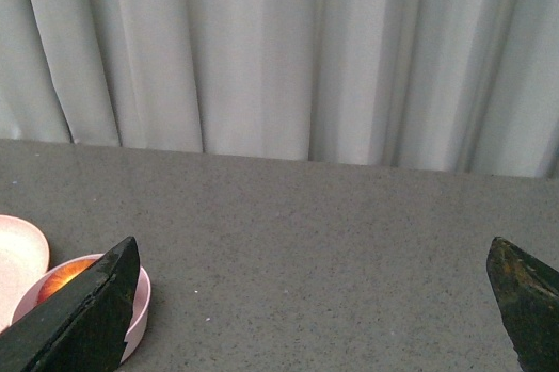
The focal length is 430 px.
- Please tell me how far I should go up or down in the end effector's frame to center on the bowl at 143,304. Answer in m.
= down: 0.252
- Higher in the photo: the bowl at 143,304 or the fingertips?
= the fingertips
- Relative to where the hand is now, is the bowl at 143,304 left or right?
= left
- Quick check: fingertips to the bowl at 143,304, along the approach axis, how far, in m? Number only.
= 0.195
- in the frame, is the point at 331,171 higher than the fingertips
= yes
